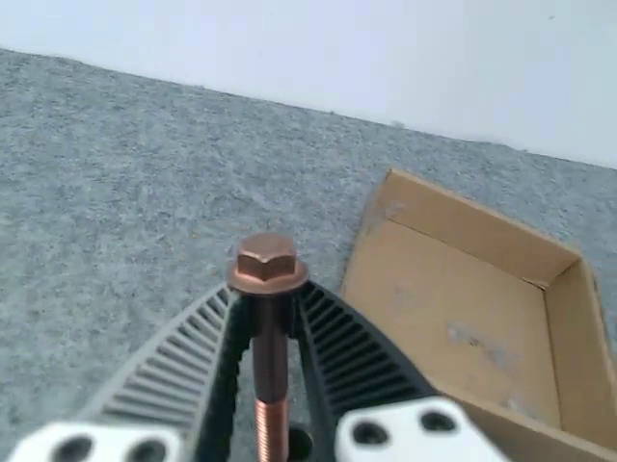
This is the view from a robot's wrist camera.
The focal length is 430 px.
Does the bolt at (266, 266) fall at a range of less than 4.8 centimeters from the camera? (Y/N)
N
how much deeper in the frame is point (197, 80) than point (374, 411)
In centimetres, please.
28.1 centimeters
In the actual world, point (322, 203) is how far from the bolt at (266, 266)? In centimetres, please.
17.9 centimeters
Compare the depth of point (322, 203) and point (190, 354). Which is farther?
Point (322, 203)
What depth does the camera see point (39, 275) at? In centimetres, please.
21.0 centimeters
i need the depth for point (439, 432)
In centimetres, please.
7.1 centimeters
From this vantage point, how far off is point (376, 90)? In centimetres, please.
41.0 centimeters
I need the actual distance from point (374, 411) to point (376, 90), not the on-screen one. In centimetres, please.
37.8 centimeters
